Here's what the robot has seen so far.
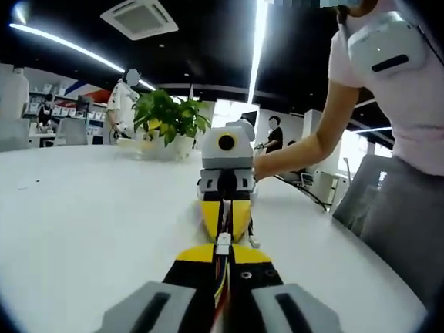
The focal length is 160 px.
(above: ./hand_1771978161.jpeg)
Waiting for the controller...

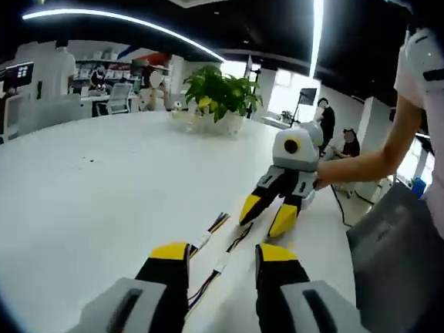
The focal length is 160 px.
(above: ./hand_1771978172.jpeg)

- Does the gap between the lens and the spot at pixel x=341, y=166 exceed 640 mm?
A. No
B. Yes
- A
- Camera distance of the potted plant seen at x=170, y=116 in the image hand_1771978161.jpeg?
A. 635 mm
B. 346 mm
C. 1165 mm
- A
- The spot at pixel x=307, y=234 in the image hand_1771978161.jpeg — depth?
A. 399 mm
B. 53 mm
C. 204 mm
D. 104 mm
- C
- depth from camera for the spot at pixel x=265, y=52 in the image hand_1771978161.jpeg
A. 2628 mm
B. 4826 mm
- A
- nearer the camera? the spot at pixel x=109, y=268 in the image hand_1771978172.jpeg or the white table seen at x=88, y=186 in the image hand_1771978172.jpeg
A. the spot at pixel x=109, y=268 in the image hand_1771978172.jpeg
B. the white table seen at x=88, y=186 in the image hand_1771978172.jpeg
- A
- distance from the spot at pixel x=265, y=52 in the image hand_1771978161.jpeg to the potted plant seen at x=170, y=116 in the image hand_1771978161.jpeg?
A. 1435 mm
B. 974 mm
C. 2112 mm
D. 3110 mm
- D
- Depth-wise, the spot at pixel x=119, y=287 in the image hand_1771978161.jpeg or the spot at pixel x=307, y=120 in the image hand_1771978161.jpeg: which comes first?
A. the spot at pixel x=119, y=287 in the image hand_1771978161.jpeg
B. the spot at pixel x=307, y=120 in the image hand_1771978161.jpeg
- A
